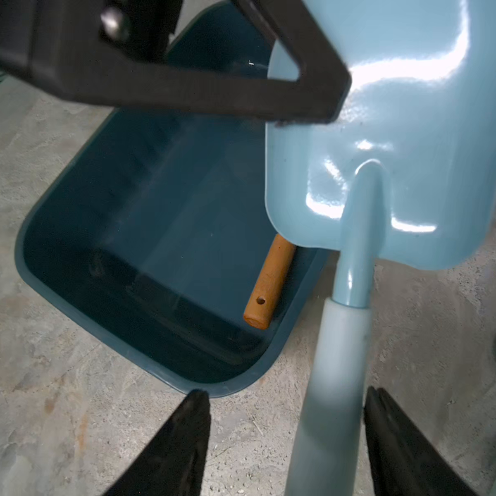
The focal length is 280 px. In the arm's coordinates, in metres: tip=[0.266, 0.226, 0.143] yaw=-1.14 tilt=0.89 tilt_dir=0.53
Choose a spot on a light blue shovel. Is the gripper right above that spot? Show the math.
Light blue shovel: at (392, 129)
Going straight down, the gripper lands at: (301, 391)
Offset right in the image ≈ 0.042 m
Offset up in the image ≈ 0.080 m
Image right, in the arm's axes = (cos(yaw), sin(yaw)) = (cos(-1.14), sin(-1.14)) = (0.418, -0.909)
Image up, in the arm's axes = (-sin(yaw), cos(yaw)) = (0.909, 0.418)
Move = offset right * image right + offset up * image up = 0.042 * (0.418, -0.909) + 0.080 * (0.909, 0.418) = (0.090, -0.005) m
Goal = tip + move = (0.266, 0.226) + (0.090, -0.005) = (0.356, 0.221) m
Distance to move = sqrt(0.090^2 + (-0.005)^2) = 0.090 m
Lined up (within 0.02 m)? 0.090 >= 0.02, so no
